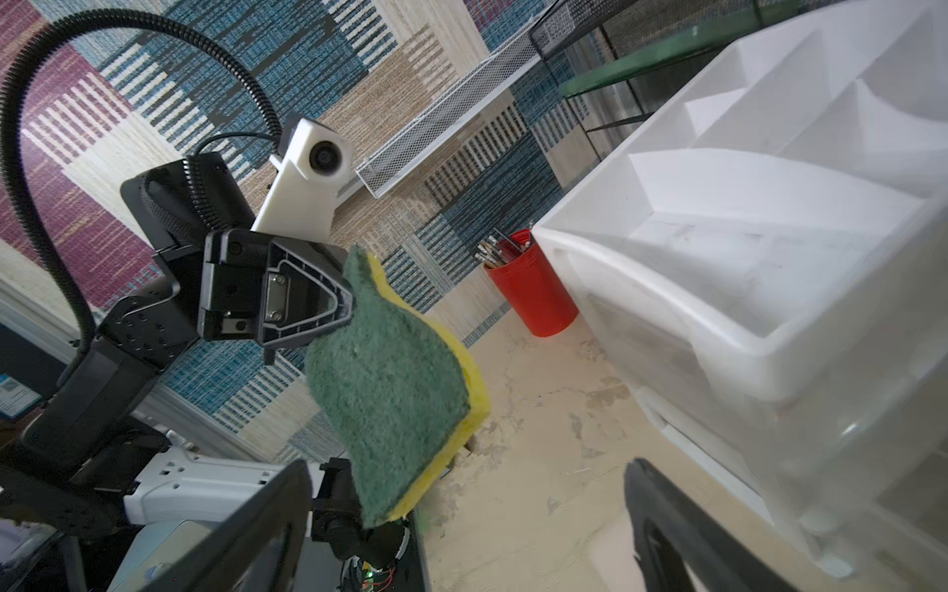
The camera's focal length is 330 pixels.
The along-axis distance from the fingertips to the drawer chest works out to 10.1 centimeters.
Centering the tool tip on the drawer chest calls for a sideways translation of 15.2 centimeters right.
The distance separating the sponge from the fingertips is 7.1 centimeters.
